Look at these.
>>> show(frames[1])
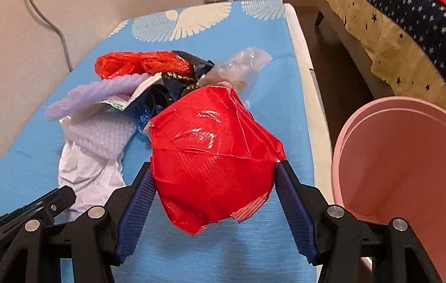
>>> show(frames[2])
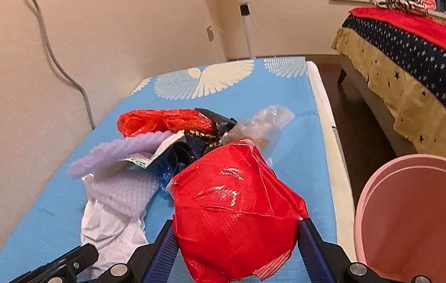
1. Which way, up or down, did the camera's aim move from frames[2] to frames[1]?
down
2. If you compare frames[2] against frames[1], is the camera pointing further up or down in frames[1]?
down
